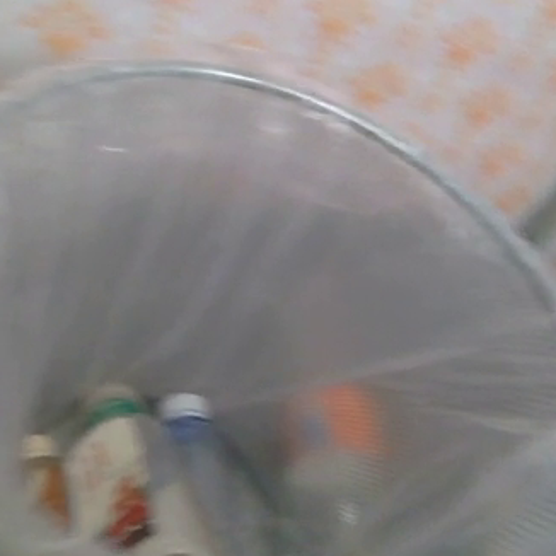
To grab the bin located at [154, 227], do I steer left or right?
left

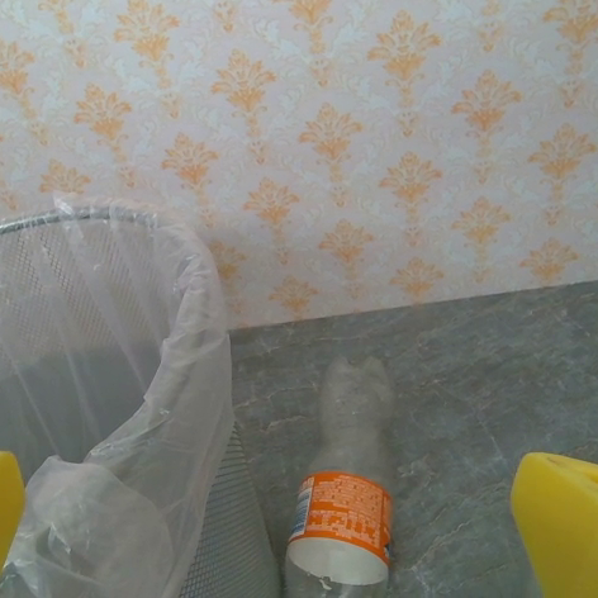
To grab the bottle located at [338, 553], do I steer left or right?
right

